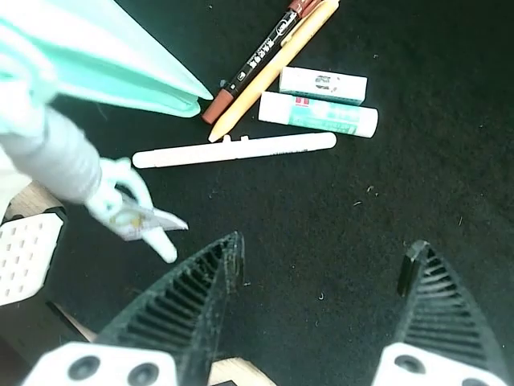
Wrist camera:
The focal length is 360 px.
length (the eraser @ (x=323, y=84)):
7 cm.
line length the eraser @ (x=323, y=84) to the marker @ (x=257, y=56):
5 cm.
estimated width of the eraser @ (x=323, y=84):
2 cm.
